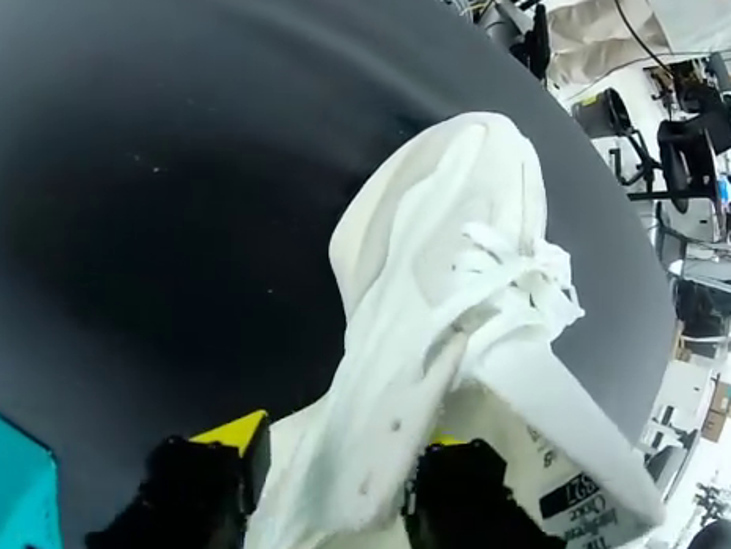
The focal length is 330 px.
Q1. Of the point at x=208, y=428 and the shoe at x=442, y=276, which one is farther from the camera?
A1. the point at x=208, y=428

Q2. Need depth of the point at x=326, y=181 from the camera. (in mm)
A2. ~167mm

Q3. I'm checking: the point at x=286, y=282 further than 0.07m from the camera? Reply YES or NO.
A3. YES

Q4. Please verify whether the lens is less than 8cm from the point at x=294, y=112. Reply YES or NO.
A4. NO

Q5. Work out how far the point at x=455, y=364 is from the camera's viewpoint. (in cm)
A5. ~8.7cm

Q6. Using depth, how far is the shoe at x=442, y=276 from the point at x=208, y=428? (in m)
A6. ~0.145m

